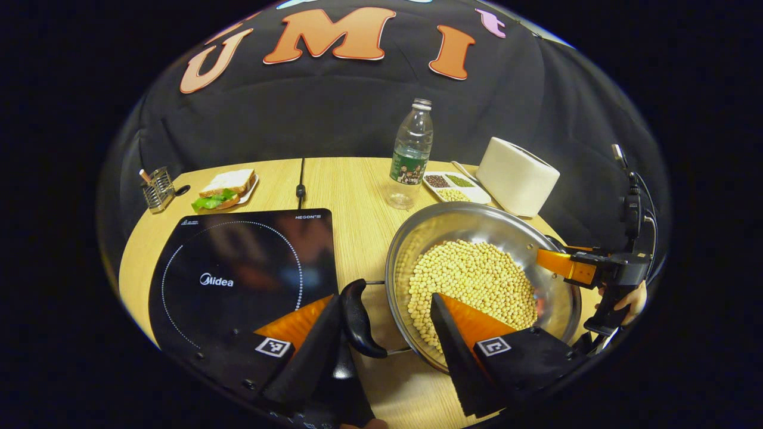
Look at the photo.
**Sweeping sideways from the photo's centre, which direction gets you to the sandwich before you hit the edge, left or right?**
left

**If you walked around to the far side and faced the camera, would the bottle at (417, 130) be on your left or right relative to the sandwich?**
left

